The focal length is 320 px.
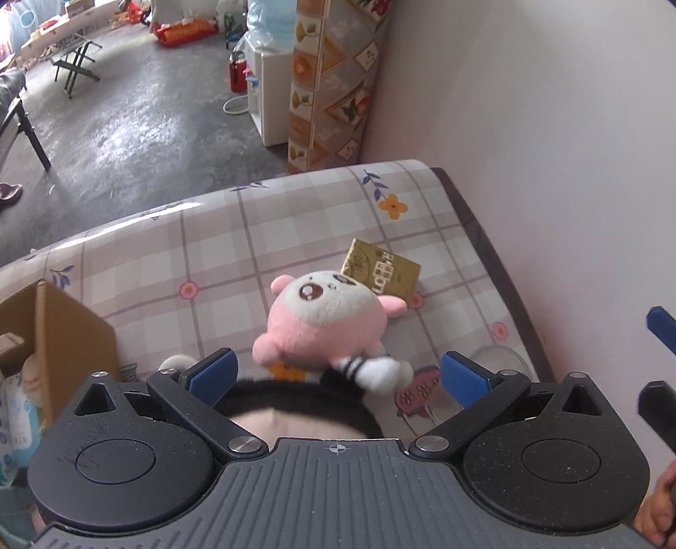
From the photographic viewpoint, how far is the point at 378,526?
3.9 centimetres

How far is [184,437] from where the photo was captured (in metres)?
0.060

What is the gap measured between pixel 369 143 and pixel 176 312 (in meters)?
0.731

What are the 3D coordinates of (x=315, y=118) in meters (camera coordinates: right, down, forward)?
(-0.059, -0.382, 0.697)

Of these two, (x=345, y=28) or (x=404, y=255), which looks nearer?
(x=404, y=255)

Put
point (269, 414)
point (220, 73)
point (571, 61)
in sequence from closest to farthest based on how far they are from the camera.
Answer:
point (269, 414), point (571, 61), point (220, 73)

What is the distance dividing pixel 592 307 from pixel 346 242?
36.9 centimetres

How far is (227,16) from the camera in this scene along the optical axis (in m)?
1.395

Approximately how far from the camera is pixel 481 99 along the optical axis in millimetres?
434

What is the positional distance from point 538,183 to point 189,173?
0.960m

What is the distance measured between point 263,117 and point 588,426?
3.418ft

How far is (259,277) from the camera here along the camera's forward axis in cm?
31.2

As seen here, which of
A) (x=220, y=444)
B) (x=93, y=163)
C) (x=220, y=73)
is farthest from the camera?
(x=220, y=73)

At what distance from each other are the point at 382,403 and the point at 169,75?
1737 millimetres

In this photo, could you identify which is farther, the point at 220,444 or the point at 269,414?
the point at 269,414

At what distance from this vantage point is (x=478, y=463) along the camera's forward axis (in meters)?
0.051

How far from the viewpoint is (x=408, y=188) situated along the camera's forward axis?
0.383m

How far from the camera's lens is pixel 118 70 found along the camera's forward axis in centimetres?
125.2

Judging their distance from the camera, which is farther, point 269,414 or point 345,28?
point 345,28

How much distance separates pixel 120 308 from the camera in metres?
0.274

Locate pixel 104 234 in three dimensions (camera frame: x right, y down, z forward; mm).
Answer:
(-287, -54, 309)

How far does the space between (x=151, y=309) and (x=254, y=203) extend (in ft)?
0.537

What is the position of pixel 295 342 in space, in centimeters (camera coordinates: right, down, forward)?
(-3.1, 4.5, 21.9)
